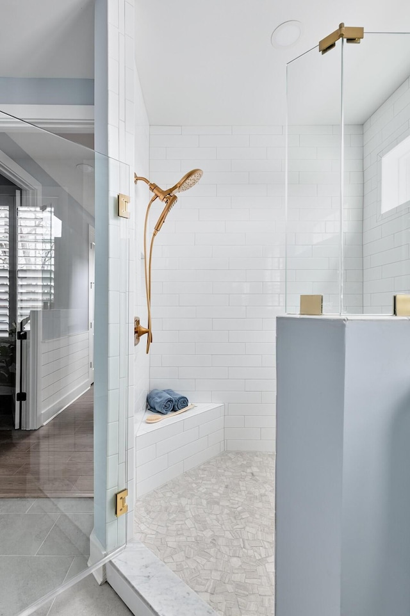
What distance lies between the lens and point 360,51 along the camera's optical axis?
2.76ft

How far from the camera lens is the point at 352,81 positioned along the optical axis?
85 cm

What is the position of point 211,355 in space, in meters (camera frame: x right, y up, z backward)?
(0.05, -0.36, -2.76)

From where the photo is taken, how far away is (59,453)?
4.34 feet

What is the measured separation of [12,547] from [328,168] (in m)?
1.48

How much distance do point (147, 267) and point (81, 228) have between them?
1267 mm

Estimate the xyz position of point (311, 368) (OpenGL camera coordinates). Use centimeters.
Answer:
(25, -14, -83)

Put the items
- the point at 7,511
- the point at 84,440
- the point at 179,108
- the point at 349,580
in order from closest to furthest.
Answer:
the point at 349,580, the point at 7,511, the point at 84,440, the point at 179,108

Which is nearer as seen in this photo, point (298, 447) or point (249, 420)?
point (298, 447)

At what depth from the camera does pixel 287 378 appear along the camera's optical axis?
90 centimetres

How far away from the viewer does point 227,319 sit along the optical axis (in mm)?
2762

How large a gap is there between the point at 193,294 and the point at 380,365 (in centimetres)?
206

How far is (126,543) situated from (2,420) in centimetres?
80

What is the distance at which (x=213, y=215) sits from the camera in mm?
2752

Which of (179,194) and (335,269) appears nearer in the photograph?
(335,269)

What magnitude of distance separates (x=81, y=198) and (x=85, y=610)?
59.1 inches

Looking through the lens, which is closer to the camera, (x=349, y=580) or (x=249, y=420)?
(x=349, y=580)

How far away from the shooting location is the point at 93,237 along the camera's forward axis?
141 cm

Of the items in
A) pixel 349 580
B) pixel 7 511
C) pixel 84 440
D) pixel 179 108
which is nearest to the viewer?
pixel 349 580

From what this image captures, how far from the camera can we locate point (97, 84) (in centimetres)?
144

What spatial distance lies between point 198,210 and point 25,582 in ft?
7.71

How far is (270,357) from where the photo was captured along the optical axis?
2.75 m

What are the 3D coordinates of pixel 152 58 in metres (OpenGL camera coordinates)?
(-0.29, 1.38, -1.98)
